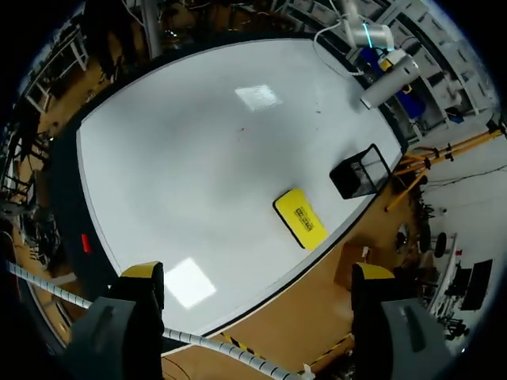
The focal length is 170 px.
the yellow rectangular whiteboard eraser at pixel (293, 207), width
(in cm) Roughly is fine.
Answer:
5 cm
